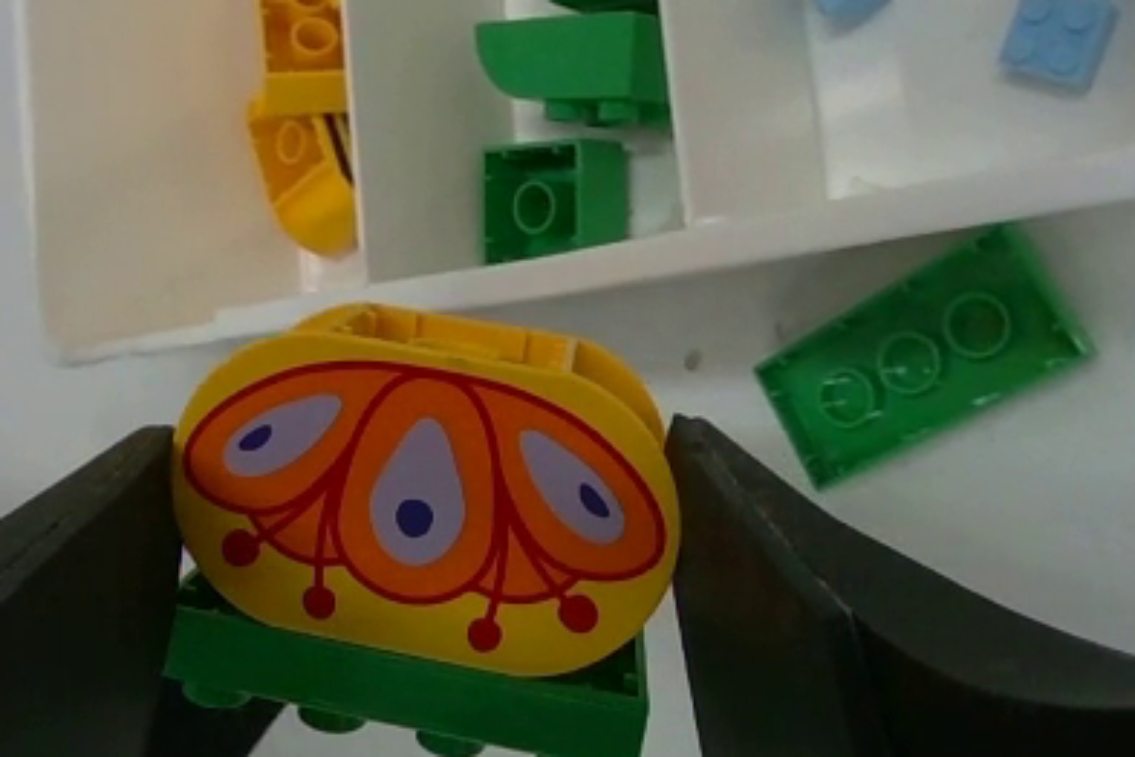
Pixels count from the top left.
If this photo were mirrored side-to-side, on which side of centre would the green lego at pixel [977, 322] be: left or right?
Left

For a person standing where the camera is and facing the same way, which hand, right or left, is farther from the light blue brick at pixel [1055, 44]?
Left

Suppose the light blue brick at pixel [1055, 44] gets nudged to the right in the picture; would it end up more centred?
No

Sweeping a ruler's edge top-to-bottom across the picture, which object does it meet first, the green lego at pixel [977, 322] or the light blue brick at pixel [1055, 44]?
The light blue brick

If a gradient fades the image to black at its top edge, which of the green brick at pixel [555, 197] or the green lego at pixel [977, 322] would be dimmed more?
The green brick

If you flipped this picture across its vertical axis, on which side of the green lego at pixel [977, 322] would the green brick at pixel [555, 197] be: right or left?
Right

